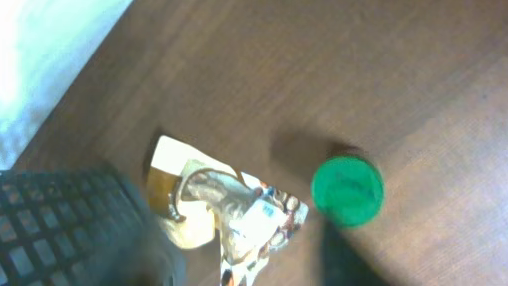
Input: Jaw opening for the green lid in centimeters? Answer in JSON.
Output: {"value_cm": 6.5}
